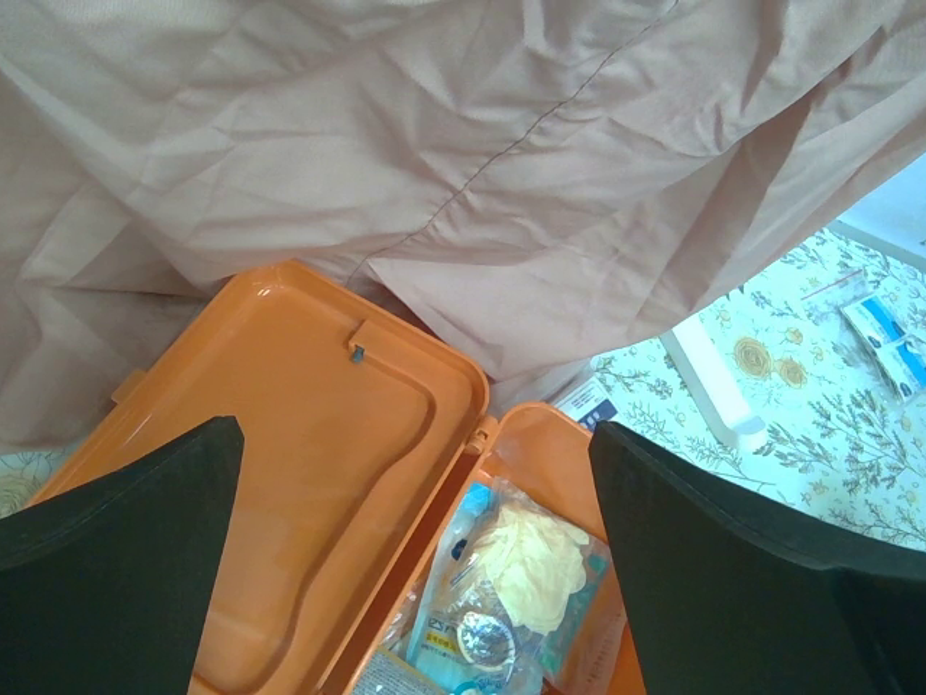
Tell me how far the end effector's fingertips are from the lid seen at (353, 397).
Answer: 19.4 cm
